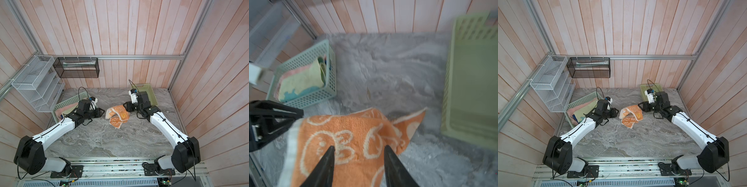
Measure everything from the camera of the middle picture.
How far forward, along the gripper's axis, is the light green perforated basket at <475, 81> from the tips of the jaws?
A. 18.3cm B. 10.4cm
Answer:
A
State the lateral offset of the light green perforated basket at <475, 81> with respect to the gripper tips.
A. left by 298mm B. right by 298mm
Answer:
B
